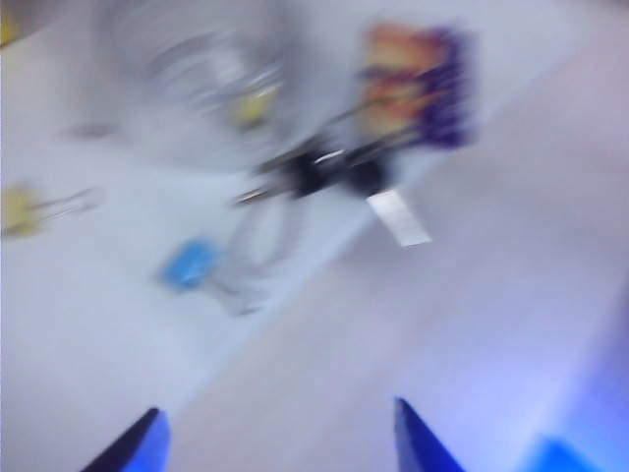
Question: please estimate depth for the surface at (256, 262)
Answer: roughly 0.238 m

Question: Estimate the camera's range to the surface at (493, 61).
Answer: roughly 0.308 m

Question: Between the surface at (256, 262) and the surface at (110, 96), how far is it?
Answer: roughly 0.147 m

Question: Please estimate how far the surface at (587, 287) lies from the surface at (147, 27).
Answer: roughly 0.347 m

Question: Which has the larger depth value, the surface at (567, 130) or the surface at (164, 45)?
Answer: the surface at (567, 130)

